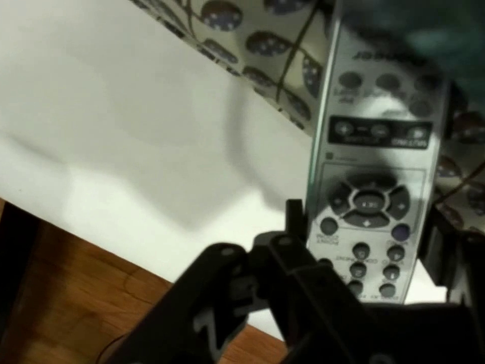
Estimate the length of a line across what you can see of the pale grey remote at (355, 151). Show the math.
Actual size ≈ 4.5 cm
Edges: (312, 144), (436, 164)
Size in pixels = √((436 - 312)² + (164 - 144)²) = 126 px
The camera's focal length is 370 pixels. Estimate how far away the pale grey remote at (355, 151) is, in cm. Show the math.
Distance from the camera = focal length × actual size / size in pixels = 370 × 4.5 / 126 = 13.2 cm
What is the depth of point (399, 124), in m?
0.130
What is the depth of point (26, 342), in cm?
115.7
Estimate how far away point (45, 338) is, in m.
1.142
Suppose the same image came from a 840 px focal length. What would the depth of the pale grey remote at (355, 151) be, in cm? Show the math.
Distance from the camera = focal length × actual size / size in pixels = 840 × 4.5 / 126 = 30.0 cm
